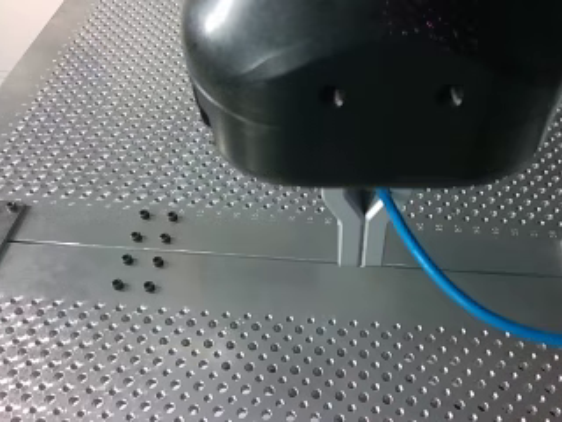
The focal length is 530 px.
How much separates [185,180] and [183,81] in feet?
0.634

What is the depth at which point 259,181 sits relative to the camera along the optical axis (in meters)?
0.617

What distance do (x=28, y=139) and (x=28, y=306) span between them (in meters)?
0.247

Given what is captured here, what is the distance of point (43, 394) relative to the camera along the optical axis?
0.458m

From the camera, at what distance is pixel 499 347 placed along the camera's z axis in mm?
466

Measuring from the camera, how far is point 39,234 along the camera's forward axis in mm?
575

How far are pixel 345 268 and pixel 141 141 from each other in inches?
12.06

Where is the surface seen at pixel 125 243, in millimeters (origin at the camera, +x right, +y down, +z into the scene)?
(-159, 34, 564)

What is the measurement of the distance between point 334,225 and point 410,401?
0.659ft

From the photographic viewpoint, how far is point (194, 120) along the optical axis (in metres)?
0.695

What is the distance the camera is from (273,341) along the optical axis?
0.481m

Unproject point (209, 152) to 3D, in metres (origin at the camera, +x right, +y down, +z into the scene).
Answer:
(-0.085, -0.071, 0.655)

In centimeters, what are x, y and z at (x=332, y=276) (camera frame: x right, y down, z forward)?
(5.1, 6.5, 52.5)

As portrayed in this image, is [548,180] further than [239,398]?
Yes

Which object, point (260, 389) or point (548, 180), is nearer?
point (260, 389)

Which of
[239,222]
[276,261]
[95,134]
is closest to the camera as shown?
[276,261]

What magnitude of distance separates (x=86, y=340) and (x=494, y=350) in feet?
1.198

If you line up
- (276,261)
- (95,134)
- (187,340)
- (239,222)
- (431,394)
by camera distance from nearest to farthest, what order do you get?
(431,394), (187,340), (276,261), (239,222), (95,134)

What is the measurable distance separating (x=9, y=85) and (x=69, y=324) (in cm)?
40.5

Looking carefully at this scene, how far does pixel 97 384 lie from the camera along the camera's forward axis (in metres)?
0.462

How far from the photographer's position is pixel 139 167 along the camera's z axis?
63.9cm

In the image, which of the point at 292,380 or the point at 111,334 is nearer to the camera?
the point at 292,380

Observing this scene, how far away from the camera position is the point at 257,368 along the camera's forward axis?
0.464 m
